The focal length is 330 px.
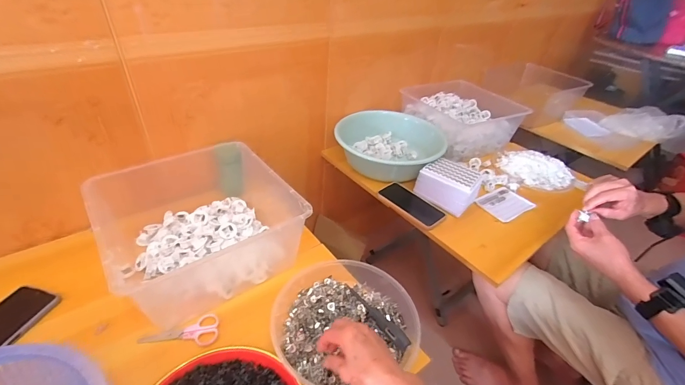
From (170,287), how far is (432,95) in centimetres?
95.9

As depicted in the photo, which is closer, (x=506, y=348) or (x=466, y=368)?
(x=506, y=348)

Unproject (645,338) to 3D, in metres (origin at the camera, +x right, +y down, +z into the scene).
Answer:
(0.564, 0.272, 0.605)

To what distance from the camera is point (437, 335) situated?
3.578 ft

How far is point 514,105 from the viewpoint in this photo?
100.9 cm

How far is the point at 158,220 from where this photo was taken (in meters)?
0.688

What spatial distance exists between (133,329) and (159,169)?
30.7 cm

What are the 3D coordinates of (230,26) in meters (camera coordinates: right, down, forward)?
(-0.226, -0.337, 0.659)

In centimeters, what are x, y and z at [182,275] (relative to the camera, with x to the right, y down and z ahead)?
(-26.8, 13.8, 54.5)

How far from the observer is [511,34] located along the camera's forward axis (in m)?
1.235

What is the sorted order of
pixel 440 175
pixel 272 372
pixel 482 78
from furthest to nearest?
1. pixel 482 78
2. pixel 440 175
3. pixel 272 372

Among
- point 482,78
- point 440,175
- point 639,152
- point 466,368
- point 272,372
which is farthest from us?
point 482,78

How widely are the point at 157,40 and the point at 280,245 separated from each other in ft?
1.425

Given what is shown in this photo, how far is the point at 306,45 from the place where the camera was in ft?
2.589

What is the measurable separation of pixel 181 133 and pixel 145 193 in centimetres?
14.9

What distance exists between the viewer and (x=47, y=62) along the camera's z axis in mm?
515

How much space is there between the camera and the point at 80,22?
0.516 meters

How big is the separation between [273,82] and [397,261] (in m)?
0.813

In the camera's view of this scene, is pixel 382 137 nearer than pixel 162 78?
No

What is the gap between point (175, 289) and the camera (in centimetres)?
53.4

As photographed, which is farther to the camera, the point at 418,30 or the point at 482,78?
the point at 482,78

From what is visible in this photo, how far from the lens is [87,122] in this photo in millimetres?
586

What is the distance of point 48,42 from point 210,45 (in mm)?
248
